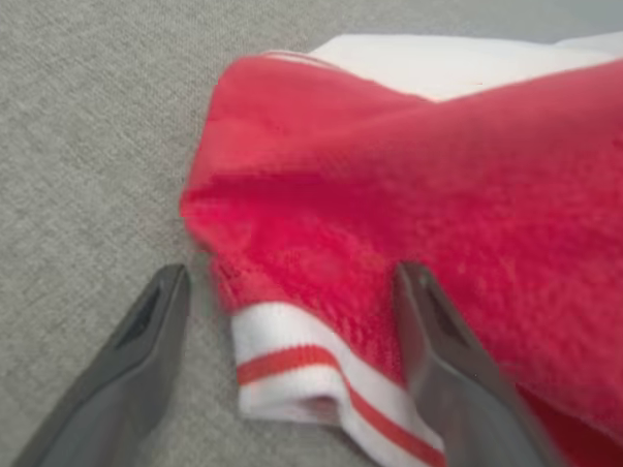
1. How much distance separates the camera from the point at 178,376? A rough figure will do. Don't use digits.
Nine centimetres
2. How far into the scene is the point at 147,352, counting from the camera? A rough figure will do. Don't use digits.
Eight centimetres
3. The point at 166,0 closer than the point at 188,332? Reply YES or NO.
NO
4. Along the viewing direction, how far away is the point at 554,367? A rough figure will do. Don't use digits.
Nine centimetres
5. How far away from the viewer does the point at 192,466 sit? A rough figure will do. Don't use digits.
Nine centimetres
